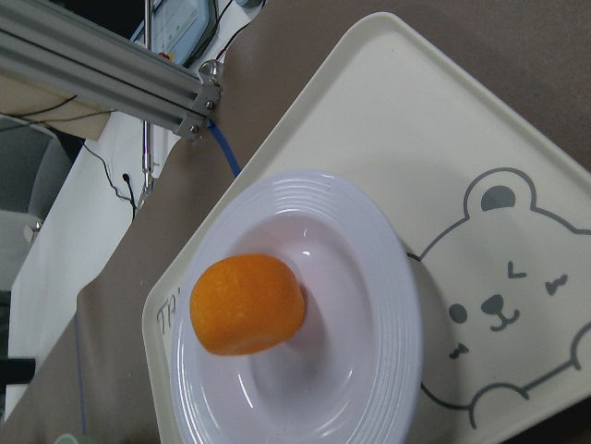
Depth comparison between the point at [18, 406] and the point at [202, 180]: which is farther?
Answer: The point at [18, 406]
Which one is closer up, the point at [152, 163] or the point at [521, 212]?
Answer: The point at [521, 212]
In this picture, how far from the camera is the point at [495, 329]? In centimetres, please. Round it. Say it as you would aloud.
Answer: Twenty-one centimetres
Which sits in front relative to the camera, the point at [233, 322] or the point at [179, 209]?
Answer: The point at [233, 322]
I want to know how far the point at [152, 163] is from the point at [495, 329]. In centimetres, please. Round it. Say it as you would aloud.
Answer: Sixty-five centimetres
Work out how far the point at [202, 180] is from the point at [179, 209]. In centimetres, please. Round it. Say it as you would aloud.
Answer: Five centimetres
